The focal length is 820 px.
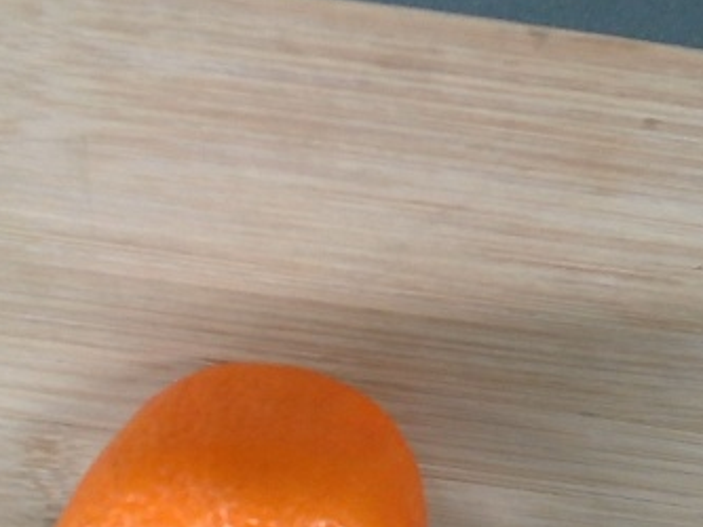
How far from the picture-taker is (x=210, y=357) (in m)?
0.166

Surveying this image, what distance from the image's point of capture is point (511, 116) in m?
0.157

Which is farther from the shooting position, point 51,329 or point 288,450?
point 51,329

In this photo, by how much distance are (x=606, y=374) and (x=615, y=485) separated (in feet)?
0.081

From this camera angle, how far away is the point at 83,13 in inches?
6.08

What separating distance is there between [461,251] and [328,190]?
2.9 centimetres

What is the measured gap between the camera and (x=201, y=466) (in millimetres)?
123

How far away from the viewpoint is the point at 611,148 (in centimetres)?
15.8

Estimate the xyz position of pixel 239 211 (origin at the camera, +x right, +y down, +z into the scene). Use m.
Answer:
(-0.022, -0.010, 0.160)

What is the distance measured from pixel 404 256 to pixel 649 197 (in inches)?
1.89

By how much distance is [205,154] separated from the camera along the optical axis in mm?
159

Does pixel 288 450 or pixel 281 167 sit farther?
pixel 281 167

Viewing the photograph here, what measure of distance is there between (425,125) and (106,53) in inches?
2.44

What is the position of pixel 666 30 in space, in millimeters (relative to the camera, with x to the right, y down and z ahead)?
(62, -46, 167)

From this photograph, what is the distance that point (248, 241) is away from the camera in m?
0.161

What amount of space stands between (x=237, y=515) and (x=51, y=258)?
7.3cm

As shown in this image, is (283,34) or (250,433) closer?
(250,433)

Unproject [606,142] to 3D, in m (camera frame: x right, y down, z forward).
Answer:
(0.048, -0.023, 0.158)

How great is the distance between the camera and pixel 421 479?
16.6 centimetres

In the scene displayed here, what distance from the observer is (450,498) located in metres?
0.171

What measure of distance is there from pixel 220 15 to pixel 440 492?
105 millimetres
